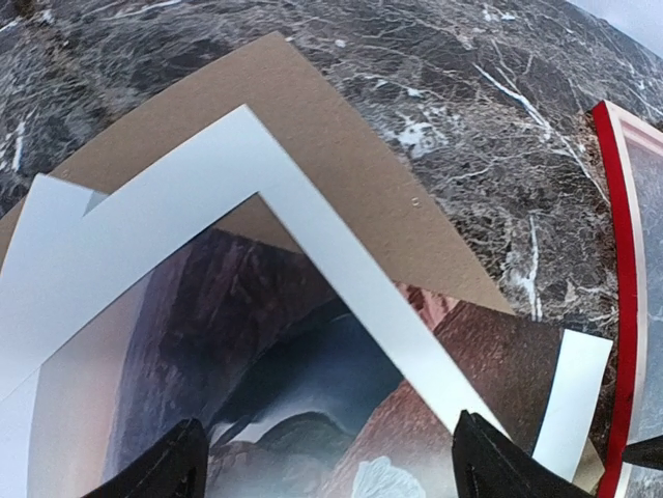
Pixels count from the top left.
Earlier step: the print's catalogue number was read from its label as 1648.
Q: Tell me how far it is between the plain brown backing board at (311, 125) and point (496, 60).
A: 17.2 cm
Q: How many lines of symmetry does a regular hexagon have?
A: A regular hexagon has six lines of symmetry.
Q: Pick the farther one: point (496, 60) or point (296, 94).
A: point (496, 60)
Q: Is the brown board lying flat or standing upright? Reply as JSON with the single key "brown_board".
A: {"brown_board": "flat"}
Q: Is point (154, 268) further away from the camera than the plain brown backing board at (311, 125)?
A: no
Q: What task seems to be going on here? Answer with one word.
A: Framing
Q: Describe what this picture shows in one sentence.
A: A white border with an open middle overlaps a printed picture and a plain brown board on a dark, marble-patterned surface, with a red-edged object at the right and black gripper fingers at the bottom.
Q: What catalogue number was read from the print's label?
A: The catalogue number was 1648.
